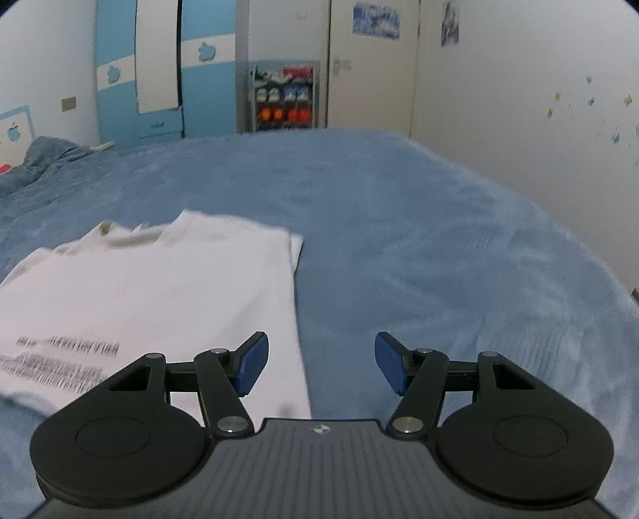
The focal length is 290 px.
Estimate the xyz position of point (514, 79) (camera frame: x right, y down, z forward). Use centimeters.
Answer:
(108.5, -106.2, 115.1)

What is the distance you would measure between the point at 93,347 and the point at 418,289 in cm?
30.4

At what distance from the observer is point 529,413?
5.0cm

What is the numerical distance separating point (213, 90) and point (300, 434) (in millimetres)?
2306

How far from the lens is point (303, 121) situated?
2.376 meters

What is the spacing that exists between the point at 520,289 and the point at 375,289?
15.1 cm

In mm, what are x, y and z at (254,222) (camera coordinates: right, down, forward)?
(-90, -61, 391)

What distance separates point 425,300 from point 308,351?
114mm

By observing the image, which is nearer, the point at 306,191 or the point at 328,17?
the point at 306,191

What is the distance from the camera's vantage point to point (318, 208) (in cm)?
42.1

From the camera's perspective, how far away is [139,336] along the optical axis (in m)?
0.215

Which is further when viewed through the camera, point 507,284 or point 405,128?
point 405,128

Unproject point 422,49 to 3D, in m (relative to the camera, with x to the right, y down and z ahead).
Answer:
(0.927, -2.013, 2.073)

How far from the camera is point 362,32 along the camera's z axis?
6.532 feet

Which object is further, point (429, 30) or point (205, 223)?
point (429, 30)

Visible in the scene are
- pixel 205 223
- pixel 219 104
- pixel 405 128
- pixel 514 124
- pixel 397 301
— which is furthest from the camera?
pixel 405 128

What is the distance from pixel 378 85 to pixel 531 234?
2.555 m

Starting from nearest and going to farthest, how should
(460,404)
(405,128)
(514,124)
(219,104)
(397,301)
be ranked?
1. (460,404)
2. (397,301)
3. (514,124)
4. (219,104)
5. (405,128)

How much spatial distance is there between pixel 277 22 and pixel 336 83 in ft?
2.550

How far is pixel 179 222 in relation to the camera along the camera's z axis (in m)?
0.365

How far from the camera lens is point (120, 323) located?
0.739 feet

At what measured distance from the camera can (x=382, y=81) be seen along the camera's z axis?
2.283 m

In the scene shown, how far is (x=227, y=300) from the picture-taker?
0.249 m
